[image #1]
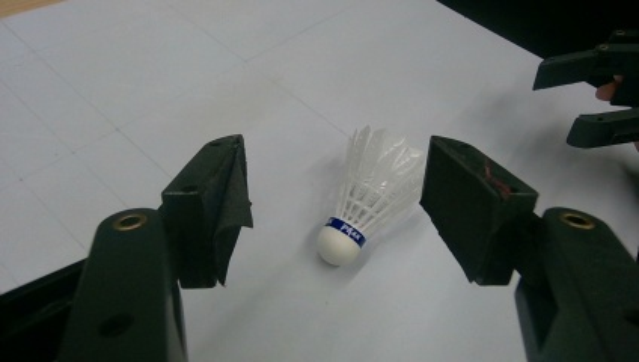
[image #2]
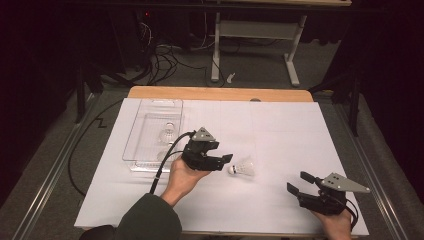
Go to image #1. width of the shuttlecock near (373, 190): 4.3 cm.
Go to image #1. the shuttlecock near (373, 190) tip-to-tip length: 7.5 cm.
